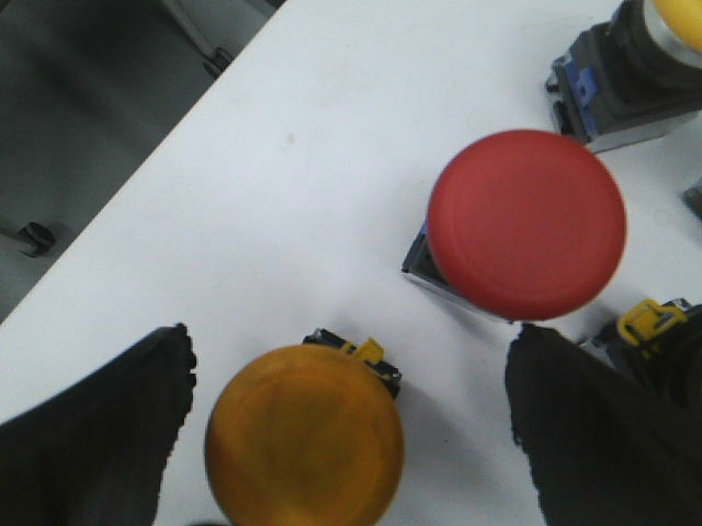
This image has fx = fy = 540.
Before the grasp: does the red button at x=528, y=216 fit within a 0.82 inches grip aperture? Reply YES or NO.
NO.
The yellow button at x=305, y=444 is how far from the camera? Give it in inches. Just the number.
4
